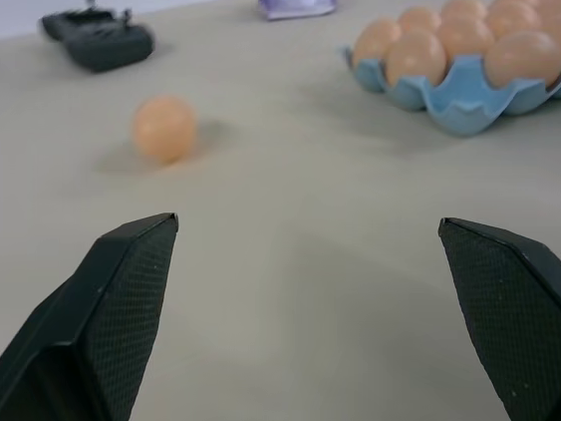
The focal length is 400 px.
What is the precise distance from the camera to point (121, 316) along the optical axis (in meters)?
0.07

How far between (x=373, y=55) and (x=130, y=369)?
27.2 centimetres

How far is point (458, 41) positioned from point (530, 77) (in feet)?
0.17

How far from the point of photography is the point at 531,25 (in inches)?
10.84

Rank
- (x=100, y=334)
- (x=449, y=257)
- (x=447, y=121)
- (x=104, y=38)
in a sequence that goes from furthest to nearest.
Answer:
(x=104, y=38), (x=447, y=121), (x=449, y=257), (x=100, y=334)

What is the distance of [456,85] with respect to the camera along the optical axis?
0.25m

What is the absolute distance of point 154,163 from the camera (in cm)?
27.0

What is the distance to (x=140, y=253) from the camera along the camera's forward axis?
0.08 m

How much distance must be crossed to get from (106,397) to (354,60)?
0.947 ft

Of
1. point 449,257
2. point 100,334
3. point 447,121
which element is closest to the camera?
point 100,334

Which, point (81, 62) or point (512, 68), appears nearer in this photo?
point (512, 68)

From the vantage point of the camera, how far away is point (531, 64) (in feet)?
0.83

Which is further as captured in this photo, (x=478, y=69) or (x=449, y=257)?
(x=478, y=69)

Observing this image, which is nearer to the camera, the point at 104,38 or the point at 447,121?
the point at 447,121

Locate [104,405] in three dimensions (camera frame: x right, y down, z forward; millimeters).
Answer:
(-28, 32, 63)

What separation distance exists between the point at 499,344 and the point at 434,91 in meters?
0.21

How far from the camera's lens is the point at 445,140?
0.846 feet

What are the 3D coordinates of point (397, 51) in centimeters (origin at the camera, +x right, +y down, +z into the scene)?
(7.9, -10.8, 26.3)

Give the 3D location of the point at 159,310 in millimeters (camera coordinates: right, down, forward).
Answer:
(-28, 23, 91)

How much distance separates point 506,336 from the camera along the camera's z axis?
0.243 ft

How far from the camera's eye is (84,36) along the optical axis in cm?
41.8

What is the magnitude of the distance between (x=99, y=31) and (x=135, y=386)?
45.9 cm

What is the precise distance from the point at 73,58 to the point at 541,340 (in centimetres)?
48.1
